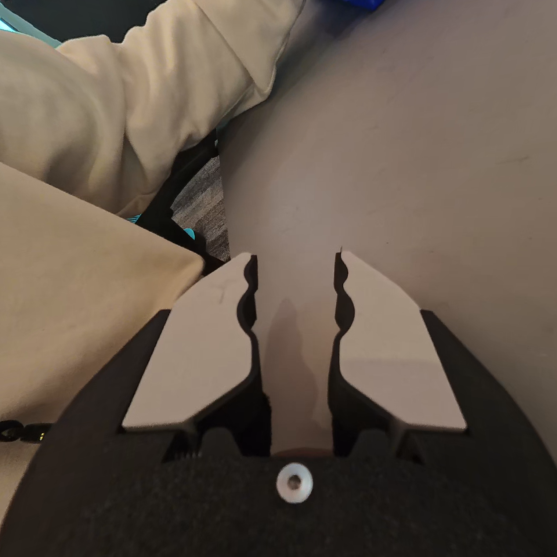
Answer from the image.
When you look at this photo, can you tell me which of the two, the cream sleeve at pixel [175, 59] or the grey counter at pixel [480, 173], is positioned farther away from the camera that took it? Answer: The cream sleeve
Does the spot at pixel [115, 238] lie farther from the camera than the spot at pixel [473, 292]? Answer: Yes
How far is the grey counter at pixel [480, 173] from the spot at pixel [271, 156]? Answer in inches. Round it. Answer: Roughly 8 inches
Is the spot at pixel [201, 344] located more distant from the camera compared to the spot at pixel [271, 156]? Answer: No
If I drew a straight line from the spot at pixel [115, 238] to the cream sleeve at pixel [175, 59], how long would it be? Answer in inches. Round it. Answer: Roughly 7 inches
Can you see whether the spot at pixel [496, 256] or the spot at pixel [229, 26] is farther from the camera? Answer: The spot at pixel [229, 26]
